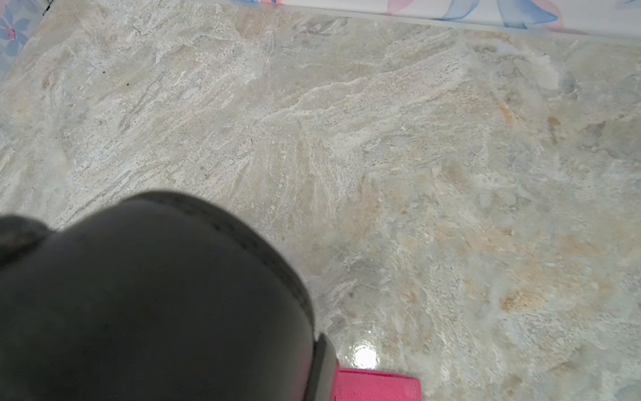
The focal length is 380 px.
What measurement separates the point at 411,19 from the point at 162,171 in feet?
1.173

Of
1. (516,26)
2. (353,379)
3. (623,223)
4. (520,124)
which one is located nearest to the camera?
(353,379)

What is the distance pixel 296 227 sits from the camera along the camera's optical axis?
396 millimetres

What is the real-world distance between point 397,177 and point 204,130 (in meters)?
0.237

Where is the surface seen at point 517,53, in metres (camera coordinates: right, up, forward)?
(0.219, 0.151, 0.455)

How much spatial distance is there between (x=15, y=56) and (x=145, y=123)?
0.292m

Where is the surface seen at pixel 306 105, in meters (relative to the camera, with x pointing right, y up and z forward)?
(-0.019, 0.104, 0.460)

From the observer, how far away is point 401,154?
0.418m

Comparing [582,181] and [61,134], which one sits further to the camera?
[61,134]

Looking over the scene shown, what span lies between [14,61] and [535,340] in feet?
2.519

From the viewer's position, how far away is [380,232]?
384mm

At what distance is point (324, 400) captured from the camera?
3.86 inches

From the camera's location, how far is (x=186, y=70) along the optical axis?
51.0 cm

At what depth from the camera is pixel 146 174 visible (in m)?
0.448

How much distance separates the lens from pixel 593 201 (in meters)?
0.374

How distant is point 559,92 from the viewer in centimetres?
42.8

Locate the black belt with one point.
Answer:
[127, 330]

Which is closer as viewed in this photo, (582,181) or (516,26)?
(582,181)
